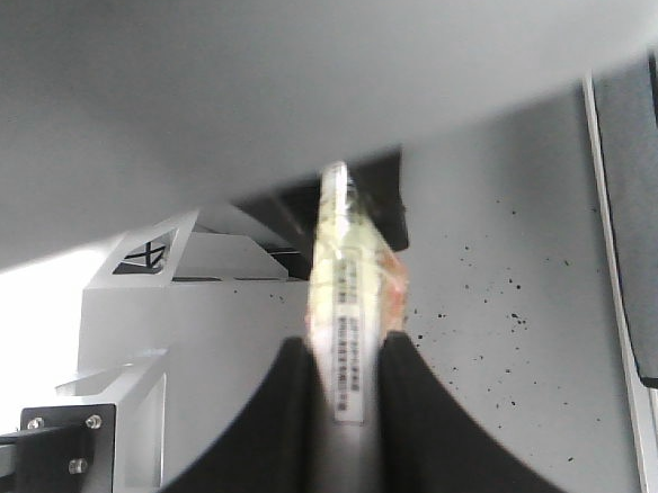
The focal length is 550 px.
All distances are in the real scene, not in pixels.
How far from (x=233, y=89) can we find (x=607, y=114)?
62.9 cm

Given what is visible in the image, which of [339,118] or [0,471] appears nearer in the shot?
[339,118]

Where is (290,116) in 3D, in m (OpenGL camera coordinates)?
(-0.006, 0.021, -0.090)

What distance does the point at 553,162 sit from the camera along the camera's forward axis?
1.066m

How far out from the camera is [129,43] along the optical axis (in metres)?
0.068

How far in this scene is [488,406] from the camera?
3.297 feet

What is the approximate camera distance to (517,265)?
3.420 feet

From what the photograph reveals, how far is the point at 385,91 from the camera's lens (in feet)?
0.283

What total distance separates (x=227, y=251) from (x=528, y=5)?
781 mm

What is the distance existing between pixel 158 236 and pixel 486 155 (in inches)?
31.22

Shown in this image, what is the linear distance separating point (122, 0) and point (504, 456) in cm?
7.2

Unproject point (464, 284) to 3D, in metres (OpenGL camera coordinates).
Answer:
(0.261, -0.072, -1.055)

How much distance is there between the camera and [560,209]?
3.431ft

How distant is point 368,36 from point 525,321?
1.022 metres

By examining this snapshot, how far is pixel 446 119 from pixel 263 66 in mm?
33

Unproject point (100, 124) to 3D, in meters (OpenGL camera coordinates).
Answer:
(-0.033, 0.018, -0.082)

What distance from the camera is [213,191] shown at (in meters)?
0.103

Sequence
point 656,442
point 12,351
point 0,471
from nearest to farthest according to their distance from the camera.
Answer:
1. point 0,471
2. point 12,351
3. point 656,442

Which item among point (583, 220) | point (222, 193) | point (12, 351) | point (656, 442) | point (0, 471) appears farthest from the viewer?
point (583, 220)

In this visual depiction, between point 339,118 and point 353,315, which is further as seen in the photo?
point 353,315

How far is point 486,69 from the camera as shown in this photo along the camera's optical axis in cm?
8.3

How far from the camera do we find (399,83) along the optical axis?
0.278ft
